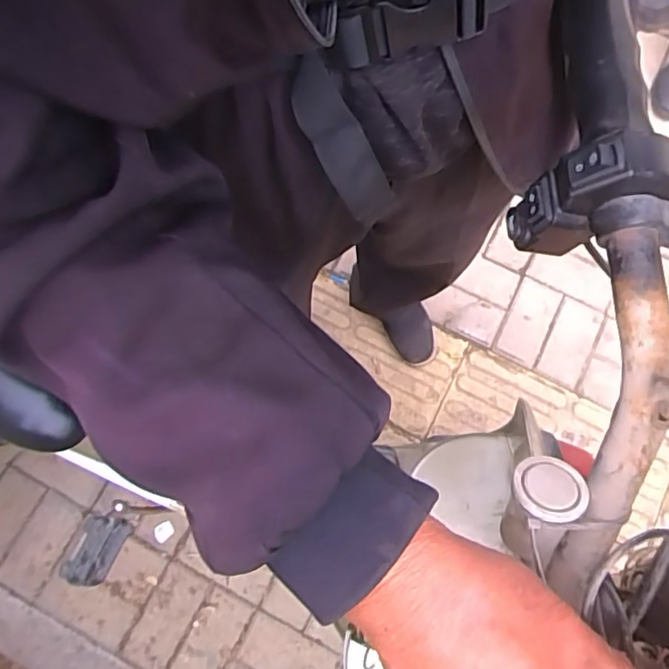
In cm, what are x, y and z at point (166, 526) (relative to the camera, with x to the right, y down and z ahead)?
(-35.2, 40.2, 117.9)

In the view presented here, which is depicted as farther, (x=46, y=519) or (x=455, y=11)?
(x=46, y=519)

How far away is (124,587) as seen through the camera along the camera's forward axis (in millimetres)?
1144

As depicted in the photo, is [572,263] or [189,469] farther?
[572,263]

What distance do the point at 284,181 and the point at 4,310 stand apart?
20.9 cm

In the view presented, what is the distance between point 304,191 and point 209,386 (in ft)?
0.689

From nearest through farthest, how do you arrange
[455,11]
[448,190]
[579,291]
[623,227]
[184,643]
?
[623,227] → [455,11] → [448,190] → [184,643] → [579,291]

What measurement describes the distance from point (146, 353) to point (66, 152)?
86 mm

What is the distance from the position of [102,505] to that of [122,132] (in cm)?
113.4

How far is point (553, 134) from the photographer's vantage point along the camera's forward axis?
440mm

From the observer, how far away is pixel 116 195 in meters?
0.224

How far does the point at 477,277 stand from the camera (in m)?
1.318

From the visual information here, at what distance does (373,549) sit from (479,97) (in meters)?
0.276

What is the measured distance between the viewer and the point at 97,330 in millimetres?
226

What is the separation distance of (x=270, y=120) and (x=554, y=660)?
0.309 m

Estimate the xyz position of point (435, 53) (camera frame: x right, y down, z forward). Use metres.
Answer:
(0.059, -0.163, 0.327)

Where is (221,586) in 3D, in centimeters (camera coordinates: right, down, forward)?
(-23.1, 51.5, 115.0)

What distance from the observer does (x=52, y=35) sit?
185mm

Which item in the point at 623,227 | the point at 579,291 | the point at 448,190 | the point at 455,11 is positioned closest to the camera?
the point at 623,227

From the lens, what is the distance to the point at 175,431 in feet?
0.725

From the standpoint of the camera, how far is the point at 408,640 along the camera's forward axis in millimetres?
210

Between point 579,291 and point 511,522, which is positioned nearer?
point 511,522

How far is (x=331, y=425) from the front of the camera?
213mm
